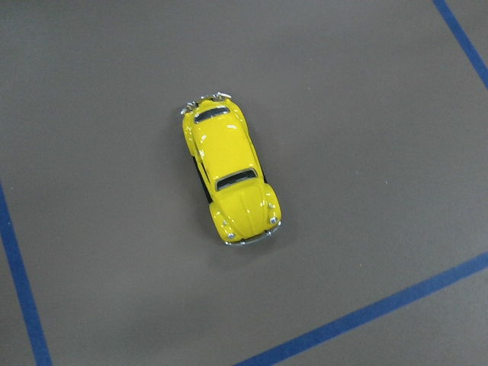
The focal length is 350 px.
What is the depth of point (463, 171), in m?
0.282
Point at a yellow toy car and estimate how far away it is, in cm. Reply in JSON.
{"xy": [245, 206], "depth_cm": 24.6}
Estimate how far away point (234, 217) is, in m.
0.245
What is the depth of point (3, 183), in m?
0.277
